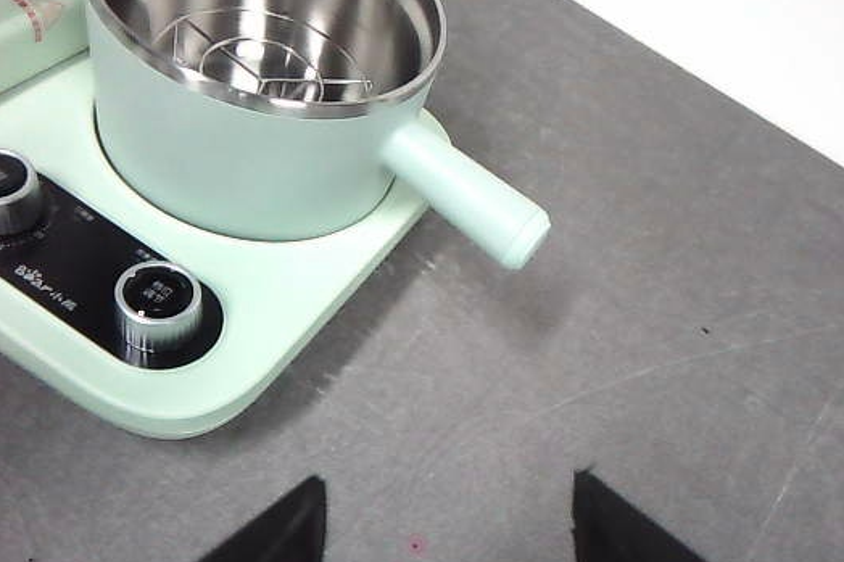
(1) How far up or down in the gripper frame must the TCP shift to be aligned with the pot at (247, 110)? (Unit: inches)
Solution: Up by 1.9 in
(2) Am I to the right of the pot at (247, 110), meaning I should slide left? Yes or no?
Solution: Yes
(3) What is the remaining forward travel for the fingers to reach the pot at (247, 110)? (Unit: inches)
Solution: 7.5 in
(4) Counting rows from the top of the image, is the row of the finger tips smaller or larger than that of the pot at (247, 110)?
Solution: Larger
